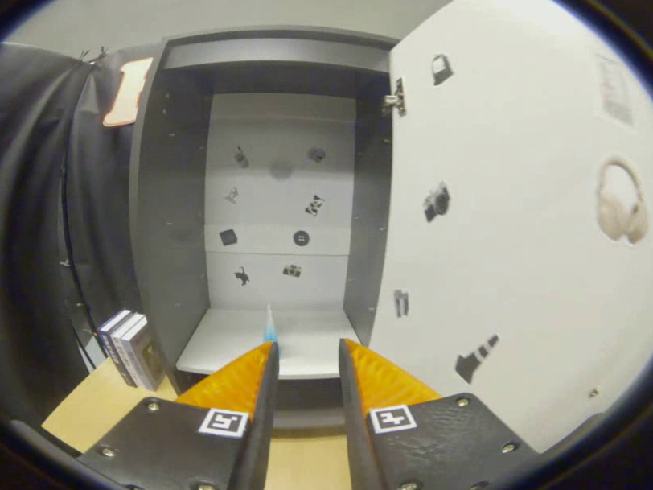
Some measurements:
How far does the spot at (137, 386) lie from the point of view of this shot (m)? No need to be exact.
0.50 m
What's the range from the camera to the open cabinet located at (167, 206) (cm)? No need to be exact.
39 cm
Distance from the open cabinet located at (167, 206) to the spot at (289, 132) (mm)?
361 mm
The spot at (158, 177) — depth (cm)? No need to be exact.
35 cm
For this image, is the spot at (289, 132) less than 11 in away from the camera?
No
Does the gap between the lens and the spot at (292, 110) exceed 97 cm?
No
